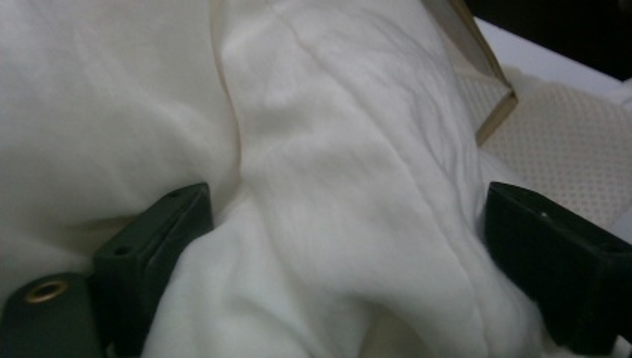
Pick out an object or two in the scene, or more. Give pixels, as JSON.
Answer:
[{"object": "cloth", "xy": [336, 170]}]

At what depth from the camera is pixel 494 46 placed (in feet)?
0.946
